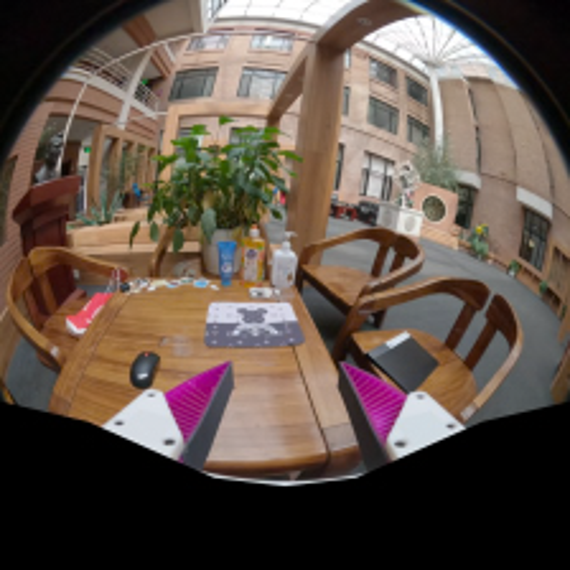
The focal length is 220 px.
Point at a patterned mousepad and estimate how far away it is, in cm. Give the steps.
Position in the image: (253, 324)
Endpoints: (207, 325), (298, 325)
Span in pixels = 298 - 207 = 91 px
Actual span ≈ 25.2 cm
Depth = focal length * actual span / span in pixels = 220 * 25.2 / 91 = 60.9 cm
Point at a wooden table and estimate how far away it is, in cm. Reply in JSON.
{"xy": [255, 382], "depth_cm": 42.0}
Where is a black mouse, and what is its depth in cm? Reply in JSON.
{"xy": [143, 370], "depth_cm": 35.6}
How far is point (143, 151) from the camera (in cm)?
505.9
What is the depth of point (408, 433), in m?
0.064
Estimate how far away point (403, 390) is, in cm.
60.4
